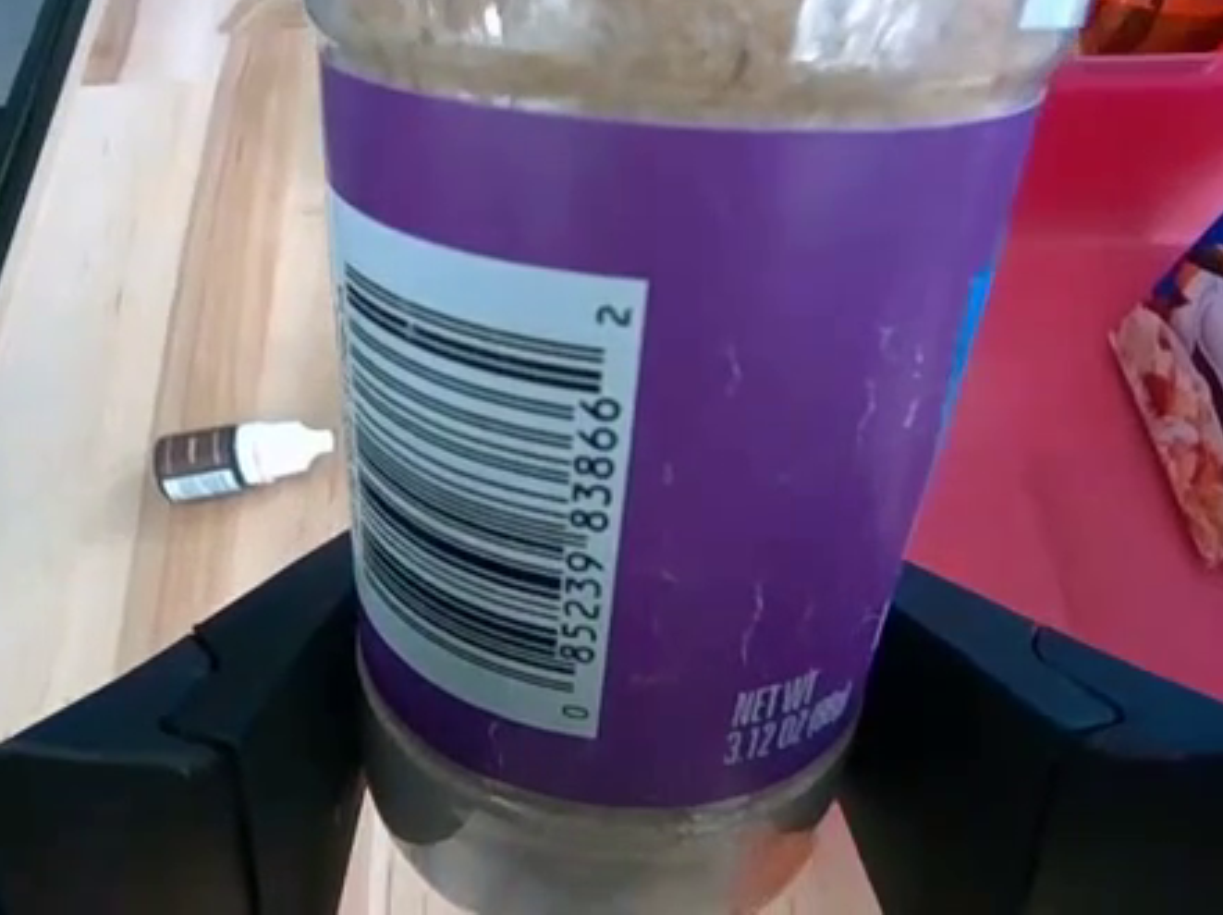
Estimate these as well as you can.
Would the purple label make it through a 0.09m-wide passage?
yes

